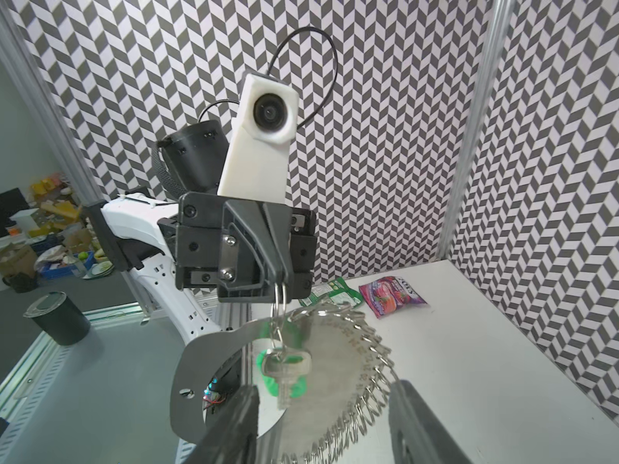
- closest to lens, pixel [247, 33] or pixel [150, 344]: pixel [247, 33]
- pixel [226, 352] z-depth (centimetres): 12.8
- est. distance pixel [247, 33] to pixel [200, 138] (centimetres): 39.4
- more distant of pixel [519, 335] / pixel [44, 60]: pixel [519, 335]
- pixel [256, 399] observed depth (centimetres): 8.8
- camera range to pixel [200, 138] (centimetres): 24.3
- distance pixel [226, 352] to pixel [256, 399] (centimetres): 4.6
